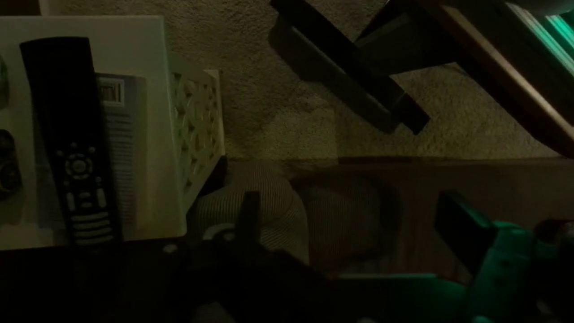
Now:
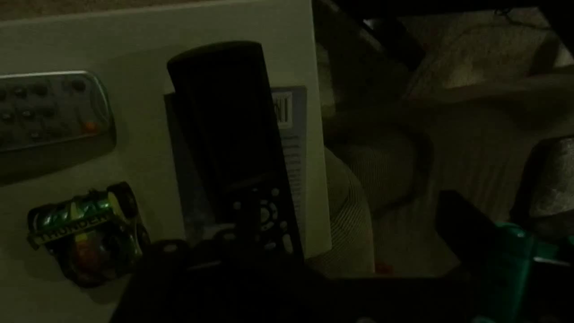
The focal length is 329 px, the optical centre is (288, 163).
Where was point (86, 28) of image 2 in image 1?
out of view
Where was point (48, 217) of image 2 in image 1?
out of view
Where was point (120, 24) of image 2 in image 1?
[20, 23]
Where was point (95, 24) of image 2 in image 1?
[4, 22]
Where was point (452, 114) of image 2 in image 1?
[432, 173]
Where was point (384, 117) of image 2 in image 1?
[362, 168]
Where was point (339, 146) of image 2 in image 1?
[304, 185]
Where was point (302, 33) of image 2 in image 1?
[150, 42]
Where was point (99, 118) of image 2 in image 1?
out of view
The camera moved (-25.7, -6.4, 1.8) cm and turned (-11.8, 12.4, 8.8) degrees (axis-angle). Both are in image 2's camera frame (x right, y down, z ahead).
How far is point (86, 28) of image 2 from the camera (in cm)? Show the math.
Match in image 1: out of view, so can't triangulate
Estimated depth ≈ 22.2 cm
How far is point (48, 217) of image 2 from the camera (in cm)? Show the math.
Match in image 1: out of view, so can't triangulate
Estimated depth ≈ 22.9 cm
